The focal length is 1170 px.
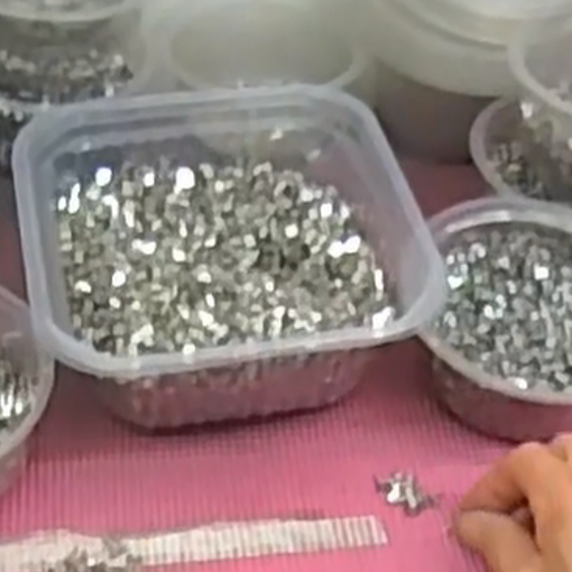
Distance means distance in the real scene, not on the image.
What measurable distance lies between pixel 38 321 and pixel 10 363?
0.139 ft

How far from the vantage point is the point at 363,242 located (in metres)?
0.55

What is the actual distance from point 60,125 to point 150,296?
0.339ft

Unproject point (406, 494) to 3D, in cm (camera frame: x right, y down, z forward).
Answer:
(5.2, 9.0, 50.2)

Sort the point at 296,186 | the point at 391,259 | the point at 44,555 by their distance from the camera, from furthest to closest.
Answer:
the point at 296,186 > the point at 391,259 > the point at 44,555

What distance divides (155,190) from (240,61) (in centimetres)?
12.6

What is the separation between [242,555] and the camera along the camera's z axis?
1.563 ft

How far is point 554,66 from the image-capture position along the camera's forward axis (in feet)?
2.01

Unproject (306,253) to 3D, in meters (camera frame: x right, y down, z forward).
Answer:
(0.010, -0.016, 0.563)

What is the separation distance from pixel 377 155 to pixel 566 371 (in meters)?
0.14

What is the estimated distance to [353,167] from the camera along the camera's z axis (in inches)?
22.35

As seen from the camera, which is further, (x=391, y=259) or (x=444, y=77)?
(x=444, y=77)

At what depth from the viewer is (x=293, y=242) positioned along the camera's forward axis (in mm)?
565

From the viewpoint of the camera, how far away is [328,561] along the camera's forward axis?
1.566 ft

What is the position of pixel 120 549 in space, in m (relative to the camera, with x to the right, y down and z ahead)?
(-0.068, 0.108, 0.474)

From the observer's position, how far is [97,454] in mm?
508

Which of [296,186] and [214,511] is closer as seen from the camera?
[214,511]

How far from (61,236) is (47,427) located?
9.1 centimetres

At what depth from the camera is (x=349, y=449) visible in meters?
0.52

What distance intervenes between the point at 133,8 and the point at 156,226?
13.5cm

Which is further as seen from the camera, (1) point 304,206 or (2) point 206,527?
(1) point 304,206

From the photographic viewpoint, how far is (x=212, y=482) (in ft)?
1.66

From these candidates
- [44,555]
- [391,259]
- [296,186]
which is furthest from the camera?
[296,186]
